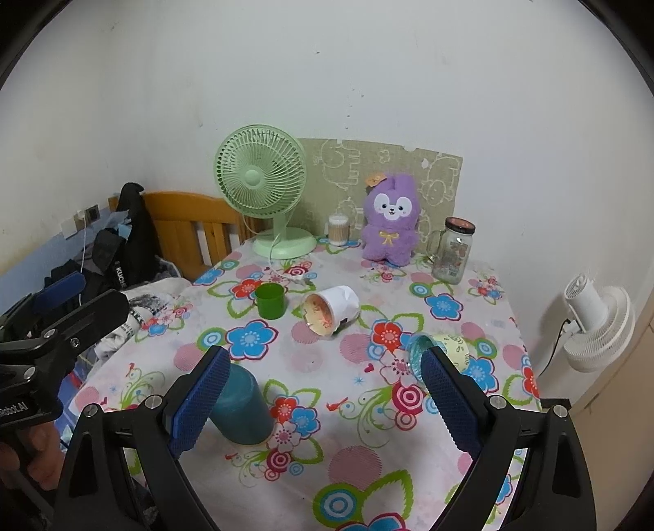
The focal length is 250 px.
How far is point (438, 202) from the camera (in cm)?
59.5
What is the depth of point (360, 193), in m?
0.650
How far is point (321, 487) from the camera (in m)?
0.201
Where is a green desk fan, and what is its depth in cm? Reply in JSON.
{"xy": [260, 161], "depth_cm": 46.1}
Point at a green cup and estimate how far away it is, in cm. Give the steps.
Location: (269, 293)
Opposite edges: (269, 282), (270, 319)
Size in the image = √((270 - 269)² + (319 - 282)²) = 37 px
Real size ≈ 6.7 cm
Depth = focal length · real size / size in the image = 250 · 6.7 / 37 = 45.3 cm
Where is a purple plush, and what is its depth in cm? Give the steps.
Location: (391, 209)
Opposite edges: (366, 218), (417, 220)
Size in the image = √((417 - 366)² + (220 - 218)²) = 51 px
Real size ≈ 12.5 cm
Depth = focal length · real size / size in the image = 250 · 12.5 / 51 = 61.3 cm
